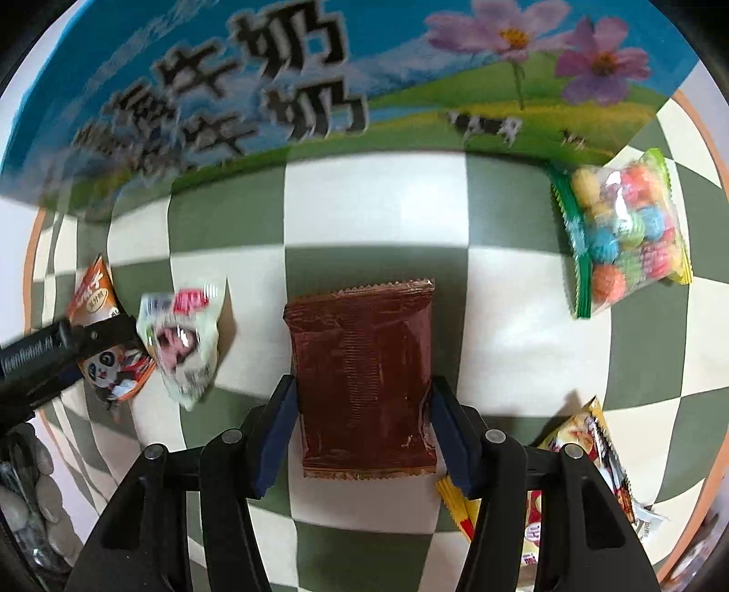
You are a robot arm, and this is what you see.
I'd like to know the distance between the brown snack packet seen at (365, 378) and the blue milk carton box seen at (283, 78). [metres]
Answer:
0.140 metres
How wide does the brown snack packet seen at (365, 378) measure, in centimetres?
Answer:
5.6 centimetres
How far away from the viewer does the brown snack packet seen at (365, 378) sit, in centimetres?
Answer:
10.9 centimetres
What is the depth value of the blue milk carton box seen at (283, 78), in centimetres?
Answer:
9.2 centimetres
